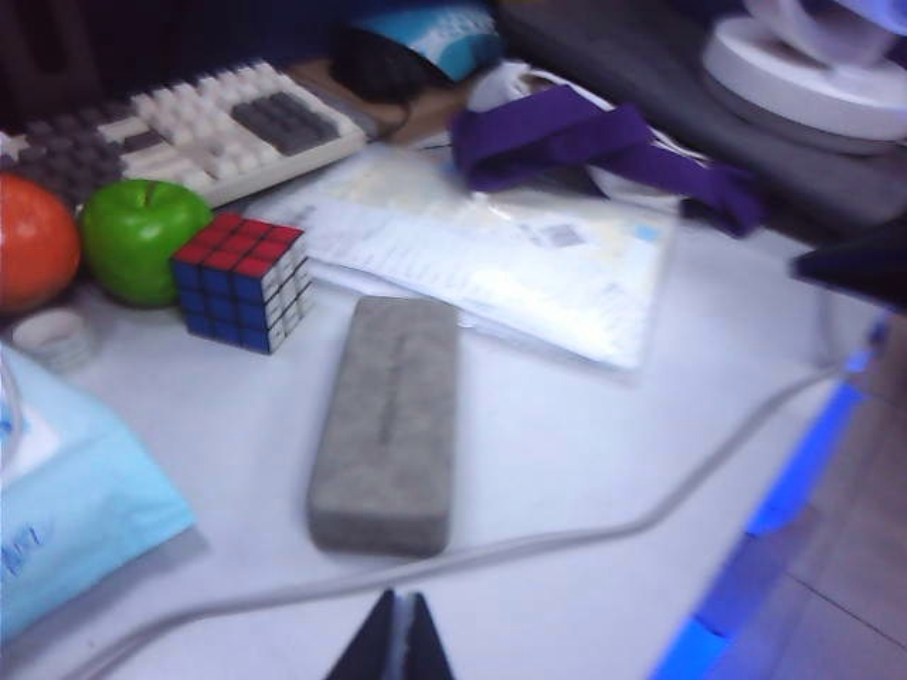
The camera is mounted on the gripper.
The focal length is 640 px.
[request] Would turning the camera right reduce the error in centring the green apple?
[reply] no
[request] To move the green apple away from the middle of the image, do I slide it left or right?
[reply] left
